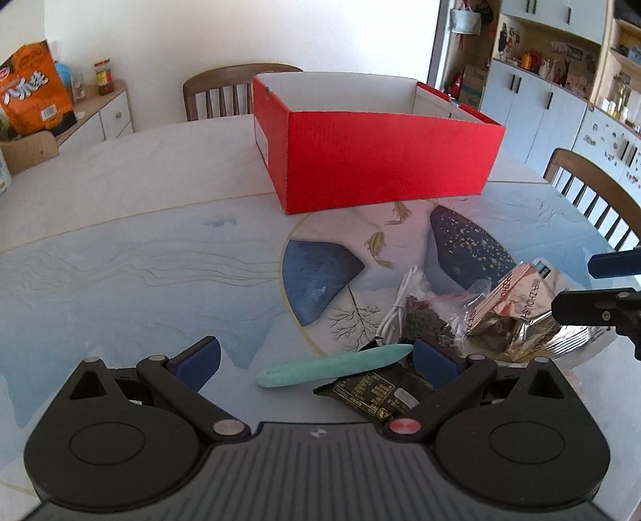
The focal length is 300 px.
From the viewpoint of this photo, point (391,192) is 32 centimeters away.
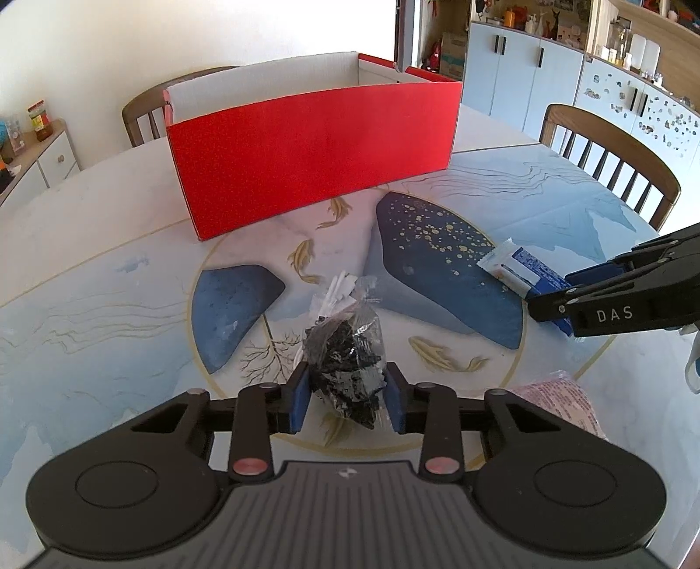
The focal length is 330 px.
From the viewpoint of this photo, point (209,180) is 23 centimeters away.
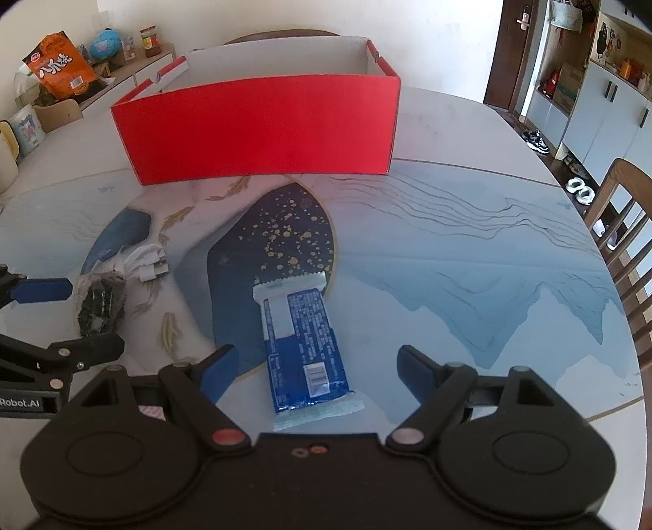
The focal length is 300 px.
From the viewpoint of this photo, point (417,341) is 19 centimeters away.
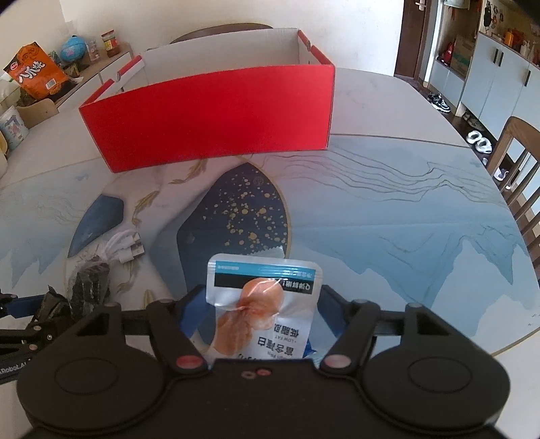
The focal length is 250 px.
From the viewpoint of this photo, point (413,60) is 203 centimeters away.
